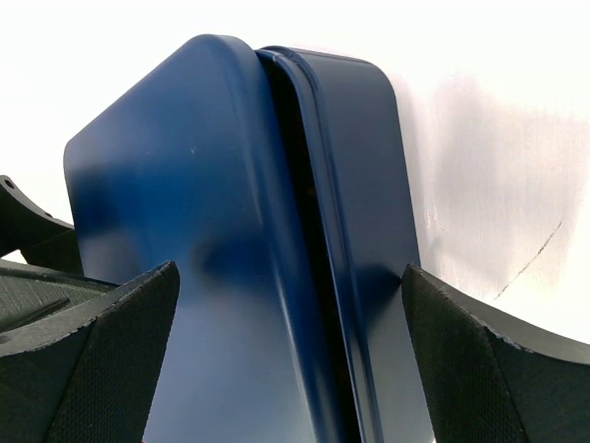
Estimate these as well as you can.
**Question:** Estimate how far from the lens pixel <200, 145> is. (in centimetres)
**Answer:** around 12.9 centimetres

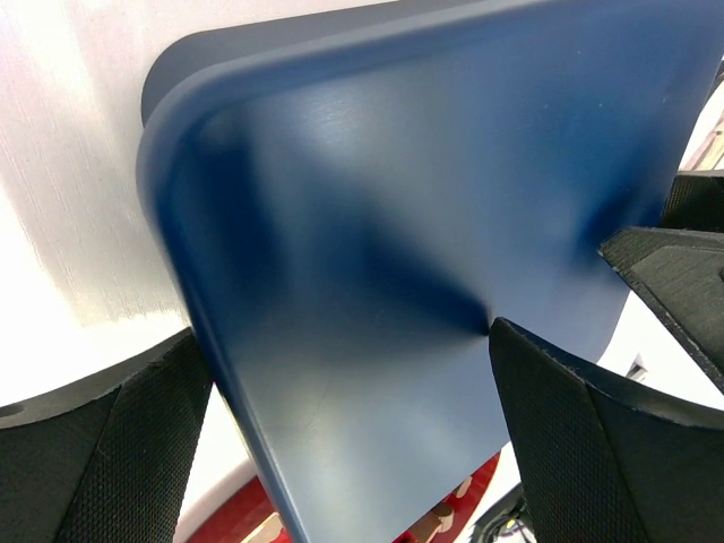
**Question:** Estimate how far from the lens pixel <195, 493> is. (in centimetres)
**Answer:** around 20.1 centimetres

